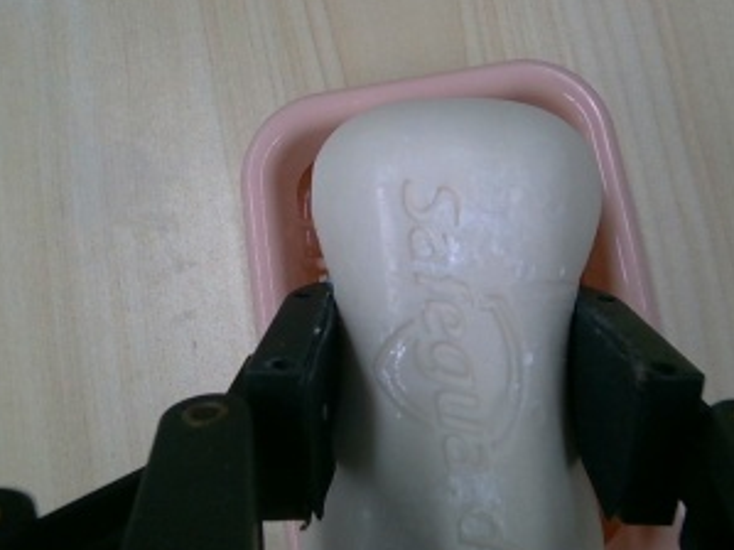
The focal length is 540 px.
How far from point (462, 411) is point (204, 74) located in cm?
13.5

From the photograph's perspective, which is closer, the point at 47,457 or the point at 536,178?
the point at 536,178

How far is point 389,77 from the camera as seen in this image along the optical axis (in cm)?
15.6

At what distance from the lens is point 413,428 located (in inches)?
2.82

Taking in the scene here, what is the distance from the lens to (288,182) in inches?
4.79

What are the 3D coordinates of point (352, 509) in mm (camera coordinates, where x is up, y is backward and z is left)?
(-34, -77, 2)

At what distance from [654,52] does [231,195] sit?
0.128 meters

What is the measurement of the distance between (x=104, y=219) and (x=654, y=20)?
170 millimetres

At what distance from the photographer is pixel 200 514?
51mm

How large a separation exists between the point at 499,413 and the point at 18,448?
14.8 cm

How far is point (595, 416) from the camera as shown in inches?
2.88

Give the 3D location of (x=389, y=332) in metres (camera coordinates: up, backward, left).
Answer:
(-0.008, -0.075, -0.003)

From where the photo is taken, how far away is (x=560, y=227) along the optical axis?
7.4 cm

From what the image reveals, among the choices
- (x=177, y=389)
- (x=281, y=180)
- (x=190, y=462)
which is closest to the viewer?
(x=190, y=462)

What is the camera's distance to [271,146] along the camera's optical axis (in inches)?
4.74

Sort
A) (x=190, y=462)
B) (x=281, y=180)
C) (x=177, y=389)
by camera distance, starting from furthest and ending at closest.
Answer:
1. (x=177, y=389)
2. (x=281, y=180)
3. (x=190, y=462)

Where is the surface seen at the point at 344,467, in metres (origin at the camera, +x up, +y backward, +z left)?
(-0.029, -0.079, 0.003)

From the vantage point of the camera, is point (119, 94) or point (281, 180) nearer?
point (281, 180)

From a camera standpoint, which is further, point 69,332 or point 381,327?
point 69,332

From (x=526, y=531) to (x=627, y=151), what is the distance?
116mm

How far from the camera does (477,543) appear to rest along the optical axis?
0.067 m

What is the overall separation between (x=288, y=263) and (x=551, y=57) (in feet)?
0.320

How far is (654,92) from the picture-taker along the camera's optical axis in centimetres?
14.7
